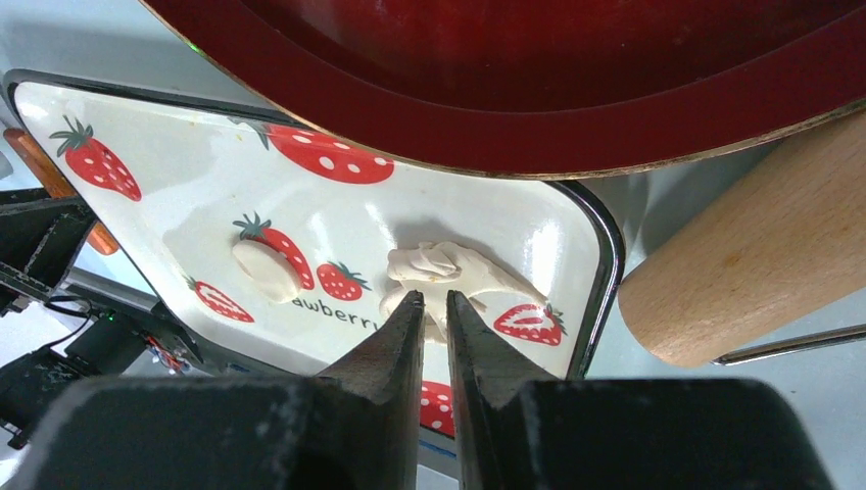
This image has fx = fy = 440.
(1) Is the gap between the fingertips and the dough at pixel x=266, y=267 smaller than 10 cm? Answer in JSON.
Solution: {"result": false}
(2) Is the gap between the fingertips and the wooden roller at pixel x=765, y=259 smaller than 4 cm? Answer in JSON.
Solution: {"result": false}
